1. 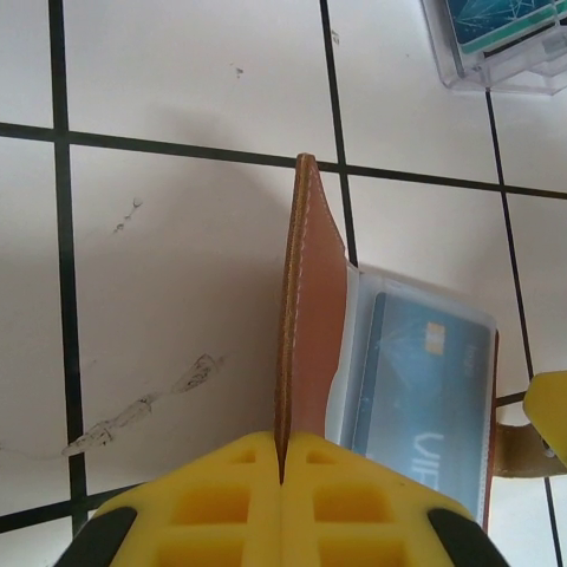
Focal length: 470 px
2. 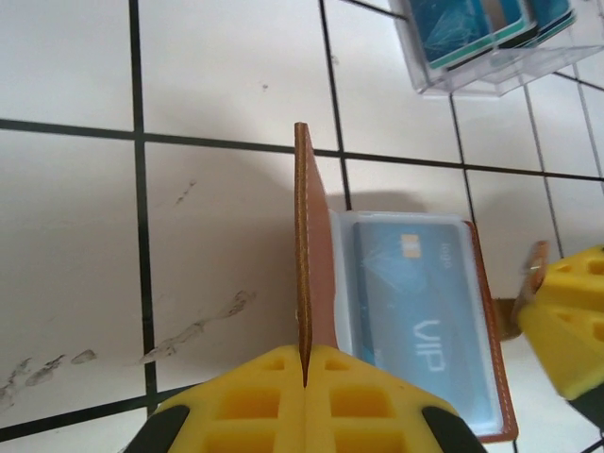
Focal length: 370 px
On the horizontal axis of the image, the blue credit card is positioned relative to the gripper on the right.
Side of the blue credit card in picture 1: right.
